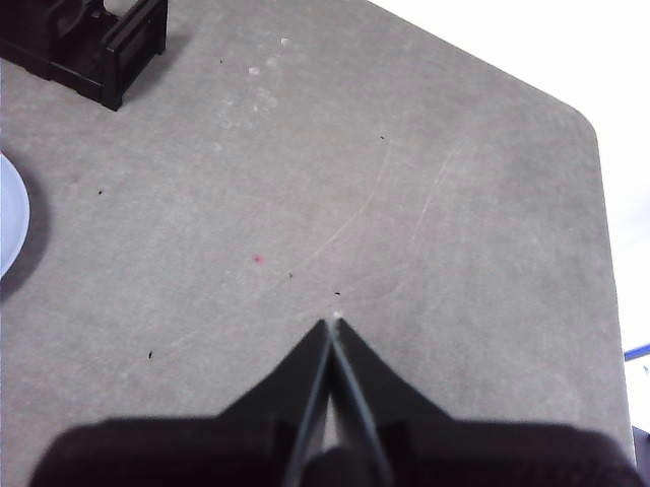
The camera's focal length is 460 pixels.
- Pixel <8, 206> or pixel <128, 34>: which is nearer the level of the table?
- It's pixel <8, 206>.
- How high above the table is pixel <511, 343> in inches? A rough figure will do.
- Its height is 0 inches.
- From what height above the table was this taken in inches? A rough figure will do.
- The camera is at 16 inches.
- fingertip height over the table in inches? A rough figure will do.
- The drop is 11 inches.
